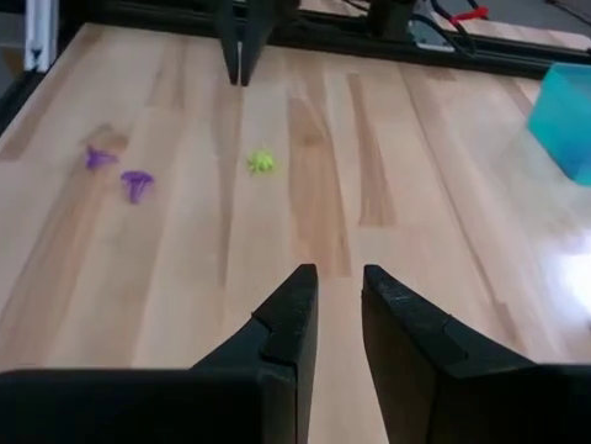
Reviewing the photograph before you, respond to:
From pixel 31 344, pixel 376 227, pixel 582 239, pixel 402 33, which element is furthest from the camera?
pixel 402 33

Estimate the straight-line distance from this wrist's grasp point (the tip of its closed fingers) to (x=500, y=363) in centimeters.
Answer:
5.3

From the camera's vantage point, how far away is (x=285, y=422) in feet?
0.15

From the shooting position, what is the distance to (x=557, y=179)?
1.268 feet

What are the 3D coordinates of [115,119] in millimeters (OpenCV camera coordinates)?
(-158, -90, 356)

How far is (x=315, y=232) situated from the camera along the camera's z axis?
30.0cm

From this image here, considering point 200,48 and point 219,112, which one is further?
point 200,48

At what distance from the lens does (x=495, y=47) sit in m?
0.55

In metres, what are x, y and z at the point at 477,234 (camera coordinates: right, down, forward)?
(0.148, 0.010, 0.321)

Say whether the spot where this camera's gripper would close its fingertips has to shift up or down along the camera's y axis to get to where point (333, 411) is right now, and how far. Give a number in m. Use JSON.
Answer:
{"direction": "down", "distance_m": 0.085}

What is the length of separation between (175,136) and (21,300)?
17.4 centimetres

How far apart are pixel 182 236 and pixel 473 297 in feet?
0.68

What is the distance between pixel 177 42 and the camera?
18.11 inches

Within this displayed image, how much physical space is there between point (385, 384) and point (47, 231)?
262mm

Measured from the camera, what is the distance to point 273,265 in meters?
0.28

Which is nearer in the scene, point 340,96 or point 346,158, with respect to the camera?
point 346,158

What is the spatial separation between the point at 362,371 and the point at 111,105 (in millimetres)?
312

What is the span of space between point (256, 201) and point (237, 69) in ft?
0.35

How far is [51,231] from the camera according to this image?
27.0 cm

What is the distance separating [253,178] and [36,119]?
0.19 m

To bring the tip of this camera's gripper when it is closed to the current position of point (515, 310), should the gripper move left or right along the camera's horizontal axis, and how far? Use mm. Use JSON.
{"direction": "right", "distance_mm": 141}

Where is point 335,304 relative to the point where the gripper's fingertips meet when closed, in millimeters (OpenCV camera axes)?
(12, 35, 153)

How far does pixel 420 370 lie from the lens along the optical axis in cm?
6.8

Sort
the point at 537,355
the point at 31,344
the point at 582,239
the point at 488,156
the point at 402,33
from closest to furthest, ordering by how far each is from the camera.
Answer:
the point at 31,344
the point at 537,355
the point at 582,239
the point at 488,156
the point at 402,33

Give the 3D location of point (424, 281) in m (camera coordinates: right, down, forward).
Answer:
(0.092, 0.042, 0.283)

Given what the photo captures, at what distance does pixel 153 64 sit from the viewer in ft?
1.39

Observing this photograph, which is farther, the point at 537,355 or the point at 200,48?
the point at 200,48
